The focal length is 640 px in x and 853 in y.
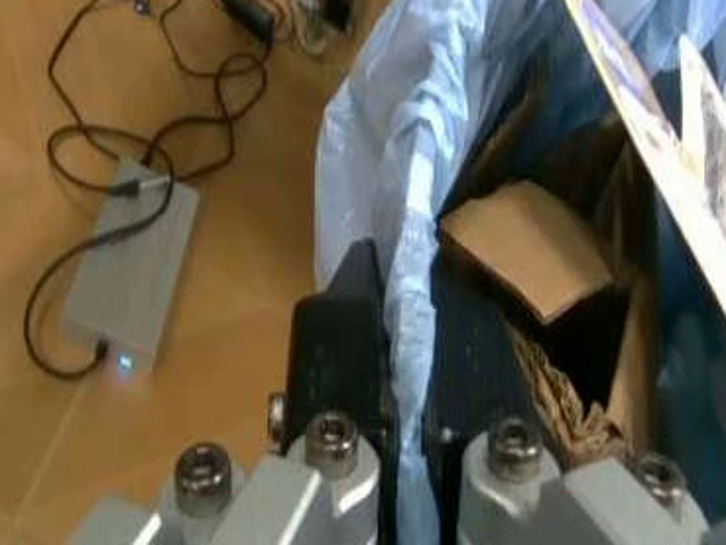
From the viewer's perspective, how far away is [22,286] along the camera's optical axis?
2.903 feet

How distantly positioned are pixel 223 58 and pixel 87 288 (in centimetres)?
52.9

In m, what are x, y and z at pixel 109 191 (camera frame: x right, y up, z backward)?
(-0.390, 0.093, -0.964)

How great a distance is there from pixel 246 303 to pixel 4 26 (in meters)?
0.564

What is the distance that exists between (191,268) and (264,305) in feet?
0.414

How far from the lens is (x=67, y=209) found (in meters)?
0.972

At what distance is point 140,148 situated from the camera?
42.71 inches

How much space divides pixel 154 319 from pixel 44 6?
549 millimetres

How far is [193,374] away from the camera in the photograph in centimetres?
93.8

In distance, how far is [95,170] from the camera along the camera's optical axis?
40.23 inches

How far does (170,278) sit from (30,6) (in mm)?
508

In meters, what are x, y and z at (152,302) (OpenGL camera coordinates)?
(-0.308, -0.032, -0.920)

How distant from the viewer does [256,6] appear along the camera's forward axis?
136.7 cm

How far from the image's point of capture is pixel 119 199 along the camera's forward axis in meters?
0.970

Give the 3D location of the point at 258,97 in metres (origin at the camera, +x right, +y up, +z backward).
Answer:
(-0.209, 0.262, -1.272)

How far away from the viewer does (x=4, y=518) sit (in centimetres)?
74.8

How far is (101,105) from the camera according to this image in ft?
3.576

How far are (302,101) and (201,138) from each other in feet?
0.824
